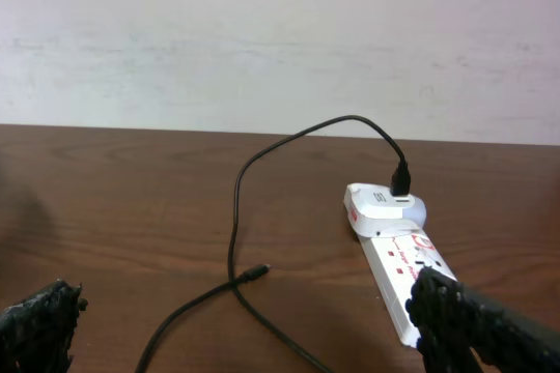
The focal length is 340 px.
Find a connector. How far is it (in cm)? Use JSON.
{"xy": [400, 180], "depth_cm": 32.7}
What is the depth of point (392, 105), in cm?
56.4
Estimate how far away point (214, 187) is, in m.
0.452
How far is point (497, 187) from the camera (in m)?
0.458
